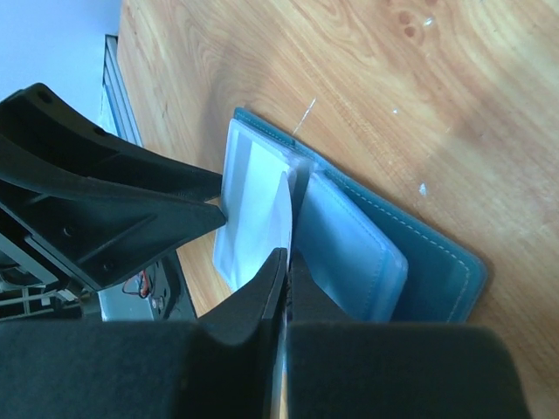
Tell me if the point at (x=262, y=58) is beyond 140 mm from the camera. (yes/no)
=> yes
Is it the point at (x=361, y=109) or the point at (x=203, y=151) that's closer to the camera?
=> point at (x=361, y=109)
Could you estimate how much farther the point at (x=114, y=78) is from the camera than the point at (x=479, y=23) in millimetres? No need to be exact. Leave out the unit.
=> 428
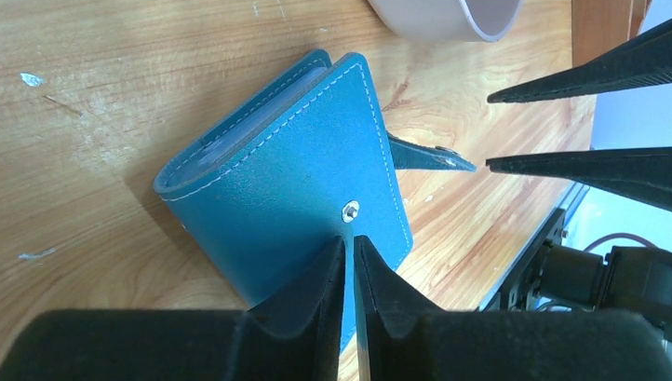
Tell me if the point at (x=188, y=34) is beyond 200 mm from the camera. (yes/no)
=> no
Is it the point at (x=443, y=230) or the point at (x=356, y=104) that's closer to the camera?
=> point at (x=356, y=104)
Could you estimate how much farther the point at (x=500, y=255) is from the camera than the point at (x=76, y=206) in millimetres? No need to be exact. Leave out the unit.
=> 265
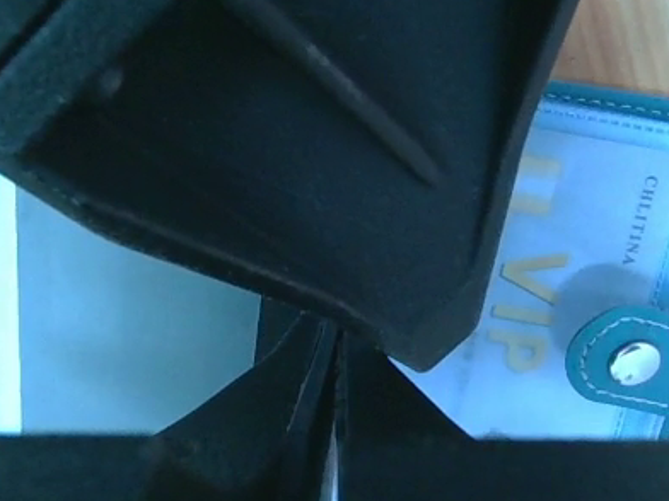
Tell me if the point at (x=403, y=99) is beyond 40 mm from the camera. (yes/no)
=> yes
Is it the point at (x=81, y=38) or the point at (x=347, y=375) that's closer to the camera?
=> point at (x=81, y=38)
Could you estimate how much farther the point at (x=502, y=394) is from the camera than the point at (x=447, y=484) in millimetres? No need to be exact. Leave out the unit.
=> 118
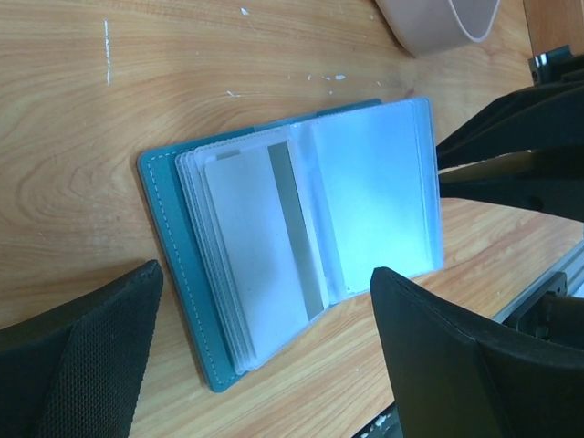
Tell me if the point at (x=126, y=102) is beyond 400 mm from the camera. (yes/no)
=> no
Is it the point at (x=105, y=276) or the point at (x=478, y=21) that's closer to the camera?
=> point at (x=105, y=276)
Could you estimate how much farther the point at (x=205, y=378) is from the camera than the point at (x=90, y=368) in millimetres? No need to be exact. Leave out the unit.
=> 74
